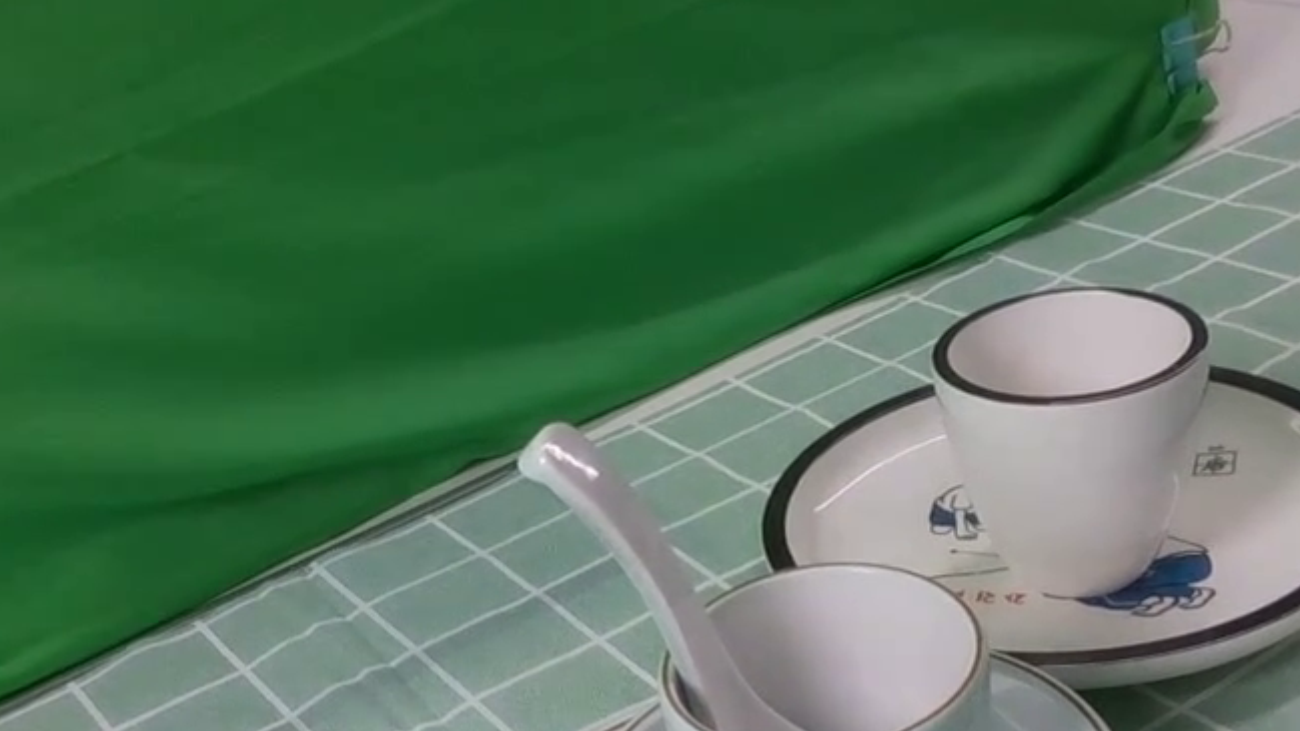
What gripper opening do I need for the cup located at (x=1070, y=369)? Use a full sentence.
The real width of the cup located at (x=1070, y=369) is roughly 6.5 cm.

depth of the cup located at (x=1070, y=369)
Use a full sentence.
The z-distance from the camera to the cup located at (x=1070, y=369) is 54.5 cm.

